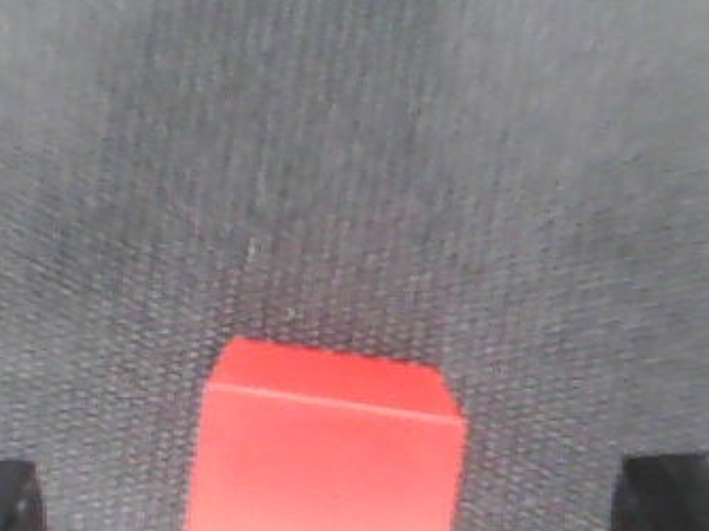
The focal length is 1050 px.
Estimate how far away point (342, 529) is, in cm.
13.3
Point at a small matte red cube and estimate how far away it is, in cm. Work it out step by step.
Position in the image: (325, 476)
Edges: (192, 485), (450, 523)
Size in pixels = √((450 - 192)² + (523 - 485)²) = 261 px
Real size ≈ 3.3 cm
Depth = focal length · real size / size in pixels = 1050 · 3.3 / 261 = 13.3 cm
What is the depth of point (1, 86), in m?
0.163
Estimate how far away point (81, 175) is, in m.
0.164
